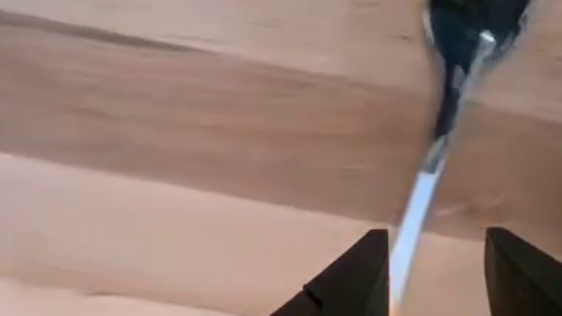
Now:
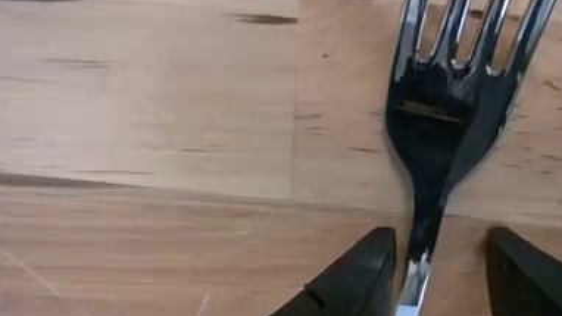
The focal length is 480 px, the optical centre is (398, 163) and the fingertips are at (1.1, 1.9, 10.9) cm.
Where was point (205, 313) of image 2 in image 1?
[263, 169]
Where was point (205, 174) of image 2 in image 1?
[274, 47]
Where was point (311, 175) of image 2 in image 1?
[360, 56]
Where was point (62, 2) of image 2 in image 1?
out of view
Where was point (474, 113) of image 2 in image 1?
[500, 14]
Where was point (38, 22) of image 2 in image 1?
out of view
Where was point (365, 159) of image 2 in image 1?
[406, 46]
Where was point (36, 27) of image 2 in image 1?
out of view
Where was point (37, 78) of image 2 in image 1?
out of view
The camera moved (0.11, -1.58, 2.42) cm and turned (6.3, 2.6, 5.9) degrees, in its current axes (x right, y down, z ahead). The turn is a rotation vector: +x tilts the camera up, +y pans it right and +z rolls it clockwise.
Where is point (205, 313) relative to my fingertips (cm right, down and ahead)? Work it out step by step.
Match in image 1: (263, 169)
Lens distortion: small
Corrected for the turn = (263, 169) rotated by (-6.3, -2.6, -5.9) degrees = (242, 238)
Parallax in y = 238 - 313 = -75 px
Pixels from centre = 238 - 163 = 75 px
Depth = (focal length * move down - pixels from centre * move ahead) / parallax = (480 * (-1.58) - 75 * 2.42) / (-75) = (-758.4 - 181.5) / (-75) = -939.9 / (-75) = 12.5 cm
Right of the camera = (x - centre x) * depth / focal length = (205 - 398) * 12.5 / 480 = -5.0 cm
Down from the camera = (y - centre y) * depth / focal length = (313 - 163) * 12.5 / 480 = 3.9 cm
Offset = (right, down, depth) - fingertips = (-5.0, 3.9, 12.5) - (1.1, 1.9, 10.9) = (-6.1, 2.0, 1.6) cm
Between the fingers? no
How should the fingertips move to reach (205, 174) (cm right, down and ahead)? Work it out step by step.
Match in image 1: (274, 47)
Lens distortion: small
Corrected for the turn = (274, 47) rotated by (-6.3, -2.6, -5.9) degrees = (244, 115)
Parallax in y = 115 - 174 = -59 px
Pixels from centre = 115 - 163 = -48 px
Depth = (focal length * move down - pixels from centre * move ahead) / parallax = (480 * (-1.58) - (-48) * 2.42) / (-59) = (-758.4 - (-116.16)) / (-59) = -642.24 / (-59) = 10.9 cm
Right of the camera = (x - centre x) * depth / focal length = (205 - 398) * 10.9 / 480 = -4.4 cm
Down from the camera = (y - centre y) * depth / focal length = (174 - 163) * 10.9 / 480 = 0.2 cm
Offset = (right, down, depth) - fingertips = (-4.4, 0.2, 10.9) - (1.1, 1.9, 10.9) = (-5.5, -1.7, 0.0) cm
Between the fingers? no
